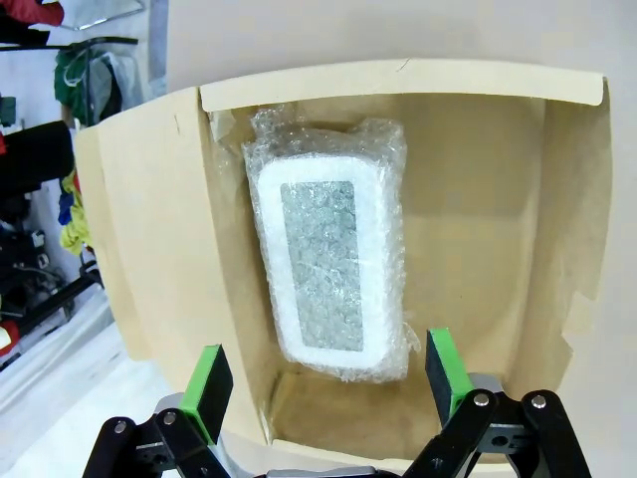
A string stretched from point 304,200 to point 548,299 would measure 0.158 m.
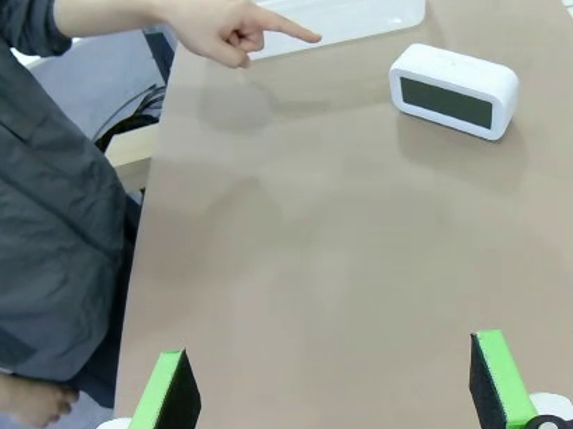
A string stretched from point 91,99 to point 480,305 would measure 2.462 m.
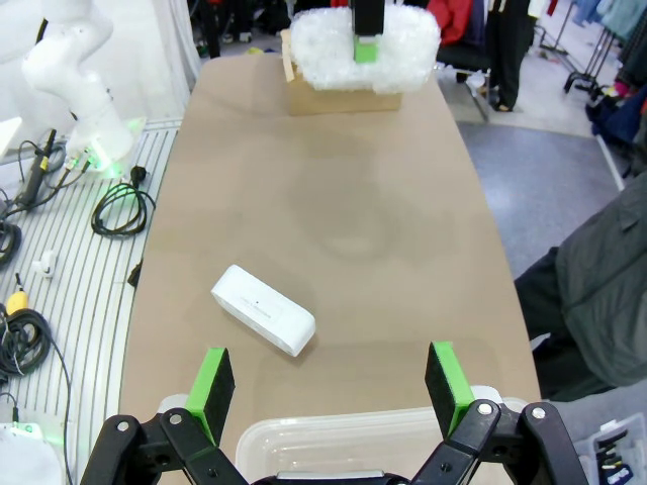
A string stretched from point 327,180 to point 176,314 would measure 0.341 m.
